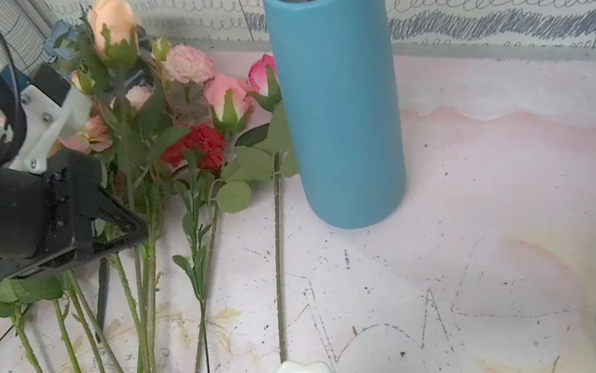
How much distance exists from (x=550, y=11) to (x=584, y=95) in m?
0.094

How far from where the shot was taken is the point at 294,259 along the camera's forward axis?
16.34 inches

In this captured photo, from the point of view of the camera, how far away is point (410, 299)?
367 mm

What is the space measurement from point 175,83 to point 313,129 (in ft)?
0.774

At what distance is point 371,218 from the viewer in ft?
1.316

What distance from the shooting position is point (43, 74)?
32.3 centimetres

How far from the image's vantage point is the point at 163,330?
0.404 m

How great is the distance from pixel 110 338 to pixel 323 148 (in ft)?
0.937

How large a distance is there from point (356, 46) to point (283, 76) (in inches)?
2.14

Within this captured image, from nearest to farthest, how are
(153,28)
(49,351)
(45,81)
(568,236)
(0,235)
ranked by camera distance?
(0,235) → (45,81) → (568,236) → (49,351) → (153,28)

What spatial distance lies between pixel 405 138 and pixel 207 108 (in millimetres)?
233

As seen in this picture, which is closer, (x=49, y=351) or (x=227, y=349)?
(x=227, y=349)

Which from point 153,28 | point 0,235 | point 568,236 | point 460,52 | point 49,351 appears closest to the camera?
point 0,235

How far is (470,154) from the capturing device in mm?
435

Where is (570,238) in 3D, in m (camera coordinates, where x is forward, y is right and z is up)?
(0.366, 0.228, -0.043)

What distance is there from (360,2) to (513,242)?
23.7 centimetres

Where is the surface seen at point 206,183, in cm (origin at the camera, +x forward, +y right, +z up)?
(46.0, -10.0, 0.1)

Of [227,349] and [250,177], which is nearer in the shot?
[227,349]

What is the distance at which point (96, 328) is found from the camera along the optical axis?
0.407m

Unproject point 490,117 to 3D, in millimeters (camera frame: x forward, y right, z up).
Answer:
(454, 193, 62)

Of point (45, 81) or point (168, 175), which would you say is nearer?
point (45, 81)

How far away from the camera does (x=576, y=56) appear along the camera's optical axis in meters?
0.485

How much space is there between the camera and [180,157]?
1.486 feet
